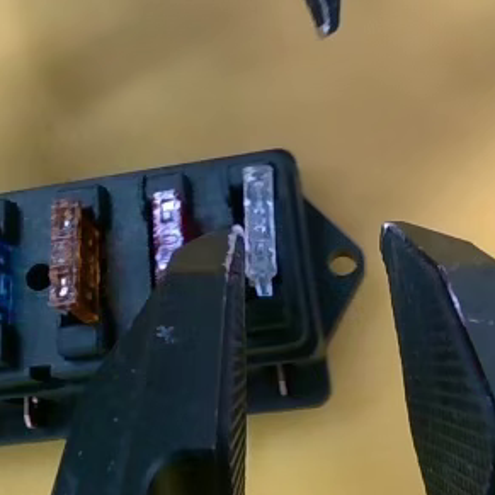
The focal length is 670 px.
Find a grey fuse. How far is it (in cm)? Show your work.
Position in the image: (261, 240)
Edge pixels: (257, 165), (262, 296)
Apparent size = sqrt((262 - 257)**2 + (296 - 165)**2) = 131 px
Physical size ~ 2.3 cm
Distance from the camera = focal length * physical size / apparent size = 670 * 2.3 / 131 = 11.8 cm
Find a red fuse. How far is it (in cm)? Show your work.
Position in the image: (75, 237)
Edge pixels: (74, 201), (74, 317)
Apparent size = 317 - 201 = 116 px
Physical size ~ 2.0 cm
Distance from the camera = focal length * physical size / apparent size = 670 * 2.0 / 116 = 11.6 cm
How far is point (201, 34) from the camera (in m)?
0.160
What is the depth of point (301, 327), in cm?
11.0
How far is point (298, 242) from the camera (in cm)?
11.6
